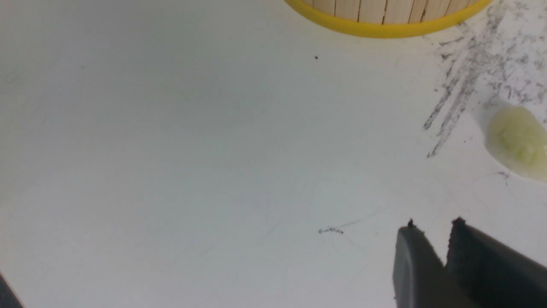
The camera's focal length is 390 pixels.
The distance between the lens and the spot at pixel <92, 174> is 30.7 centimetres.
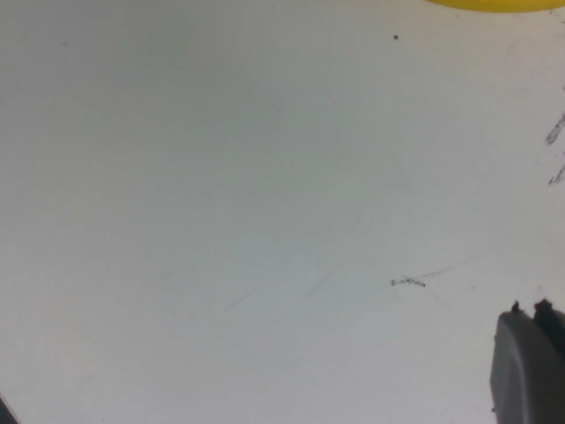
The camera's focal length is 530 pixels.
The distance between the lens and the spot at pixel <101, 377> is 27.5 centimetres.
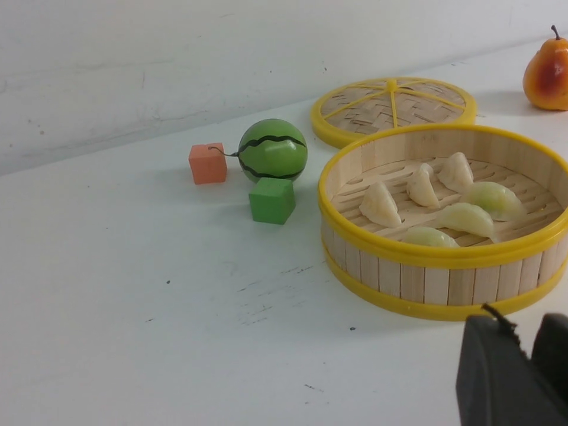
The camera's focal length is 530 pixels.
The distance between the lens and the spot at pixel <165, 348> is 42.2 centimetres.
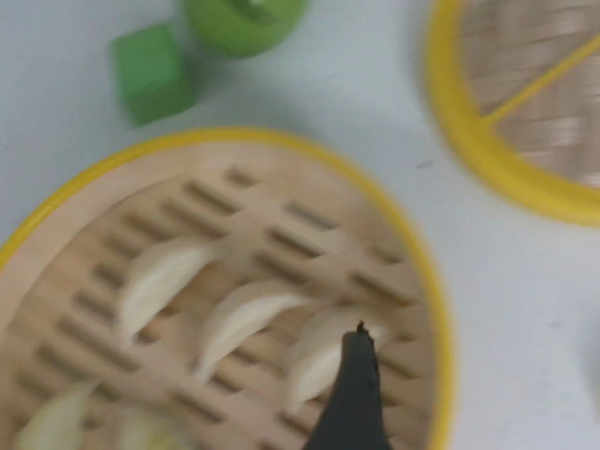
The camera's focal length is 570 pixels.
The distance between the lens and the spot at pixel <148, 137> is 33.5 centimetres.
